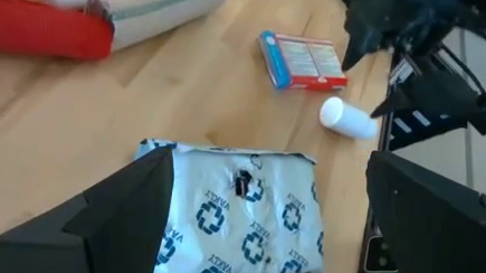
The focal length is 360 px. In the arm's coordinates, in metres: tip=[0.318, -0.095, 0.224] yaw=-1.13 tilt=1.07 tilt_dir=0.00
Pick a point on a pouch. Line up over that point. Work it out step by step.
Pouch: pixel (235, 219)
Spot straight below the gripper: (59, 261)
Offset right in the image ≈ 0.122 m
Offset up in the image ≈ 0.039 m
Image right, in the arm's axes = (cos(yaw), sin(yaw)) = (cos(-1.13), sin(-1.13)) = (0.427, -0.904)
Image up, in the arm's axes = (-sin(yaw), cos(yaw)) = (0.904, 0.427)
Move = offset right · image right + offset up · image up = 0.122 · (0.427, -0.904) + 0.039 · (0.904, 0.427) = (0.087, -0.094) m
New position = tip + move = (0.318, -0.095) + (0.087, -0.094) = (0.405, -0.189) m
Length of the move = √(0.087² + (-0.094)²) = 0.128 m
Already lined up (within 0.02 m)? 0.128 ≥ 0.02, so no
